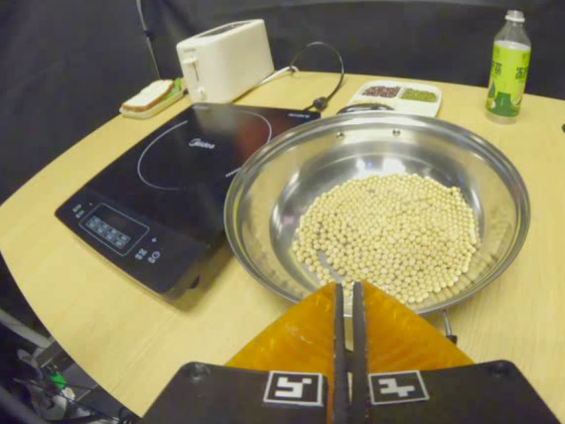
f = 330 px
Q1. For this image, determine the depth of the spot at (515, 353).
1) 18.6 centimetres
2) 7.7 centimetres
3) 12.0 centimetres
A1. 1

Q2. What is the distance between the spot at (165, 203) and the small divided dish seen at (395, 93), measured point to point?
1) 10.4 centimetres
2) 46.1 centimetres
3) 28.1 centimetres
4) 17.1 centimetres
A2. 2

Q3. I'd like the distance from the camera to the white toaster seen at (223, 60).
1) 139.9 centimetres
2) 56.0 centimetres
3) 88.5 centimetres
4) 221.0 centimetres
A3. 2

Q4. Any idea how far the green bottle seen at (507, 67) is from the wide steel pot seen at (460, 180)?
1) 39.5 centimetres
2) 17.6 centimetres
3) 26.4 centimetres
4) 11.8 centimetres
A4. 3

